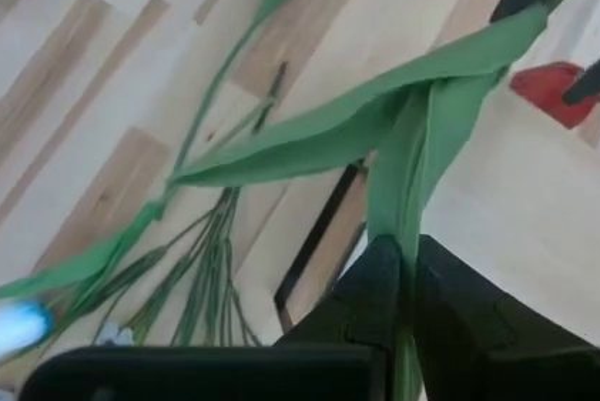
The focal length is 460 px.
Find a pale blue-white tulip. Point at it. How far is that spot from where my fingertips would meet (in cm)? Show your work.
Where the fingertips would meet: at (402, 251), depth ~ 10.9 cm
Pale blue-white tulip: at (16, 326), depth ~ 31.7 cm
Ahead = object depth - fingertip depth = 31.7 - 10.9 = 20.8 cm
Right of the fingertips ~ -24.6 cm
Down from the fingertips ~ 8.8 cm
Distance = sqrt(ahead**2 + right**2 + down**2) = sqrt(20.8**2 + (-24.6)**2 + 8.8**2) = 33.4 cm
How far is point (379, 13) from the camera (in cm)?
42.4
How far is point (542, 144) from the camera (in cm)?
29.0
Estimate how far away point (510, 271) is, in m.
0.28
